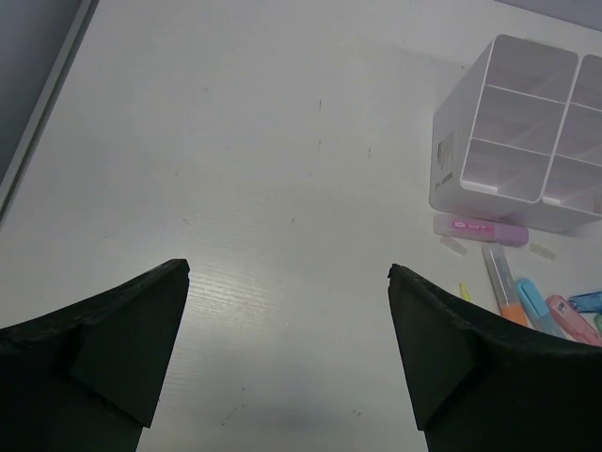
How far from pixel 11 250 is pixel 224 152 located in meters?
0.24

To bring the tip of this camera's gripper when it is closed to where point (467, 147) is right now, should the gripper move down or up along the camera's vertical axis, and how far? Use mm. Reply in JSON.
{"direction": "up", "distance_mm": 101}

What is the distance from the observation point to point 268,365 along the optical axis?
0.38 meters

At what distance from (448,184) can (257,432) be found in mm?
326

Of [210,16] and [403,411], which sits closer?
[403,411]

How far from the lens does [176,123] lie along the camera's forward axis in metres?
0.43

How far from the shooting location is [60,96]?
416 millimetres

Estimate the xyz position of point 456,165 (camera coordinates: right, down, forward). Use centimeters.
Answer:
(16.8, -6.9, 39.8)

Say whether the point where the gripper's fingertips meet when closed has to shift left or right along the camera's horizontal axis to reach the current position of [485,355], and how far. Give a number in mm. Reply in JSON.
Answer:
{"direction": "right", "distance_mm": 42}

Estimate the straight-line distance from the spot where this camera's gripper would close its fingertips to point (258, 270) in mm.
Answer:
255

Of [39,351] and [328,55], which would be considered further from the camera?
[328,55]

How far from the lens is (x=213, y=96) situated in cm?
44.5

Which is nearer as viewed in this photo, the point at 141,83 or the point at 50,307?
the point at 50,307

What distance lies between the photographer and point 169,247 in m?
0.39

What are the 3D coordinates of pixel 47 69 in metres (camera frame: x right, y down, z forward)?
(-0.311, -0.196, 0.447)

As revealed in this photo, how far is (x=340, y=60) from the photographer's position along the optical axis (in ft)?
1.60

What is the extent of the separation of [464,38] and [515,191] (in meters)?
0.26

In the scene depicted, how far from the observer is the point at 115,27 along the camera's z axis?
449 mm

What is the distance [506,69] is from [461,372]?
0.42m

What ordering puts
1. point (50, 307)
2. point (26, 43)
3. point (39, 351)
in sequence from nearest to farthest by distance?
point (39, 351), point (50, 307), point (26, 43)

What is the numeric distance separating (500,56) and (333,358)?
1.190ft

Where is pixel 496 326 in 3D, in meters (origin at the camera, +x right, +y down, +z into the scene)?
(0.045, 0.022, 0.084)

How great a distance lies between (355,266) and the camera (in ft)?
1.37

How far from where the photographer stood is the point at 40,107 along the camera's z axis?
1.377ft

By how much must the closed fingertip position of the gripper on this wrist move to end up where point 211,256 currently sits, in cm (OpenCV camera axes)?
(-9.0, 1.2, 24.6)

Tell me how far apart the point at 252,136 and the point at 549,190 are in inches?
14.86

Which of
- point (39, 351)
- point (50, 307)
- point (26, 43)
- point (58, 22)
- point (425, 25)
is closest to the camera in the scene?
point (39, 351)
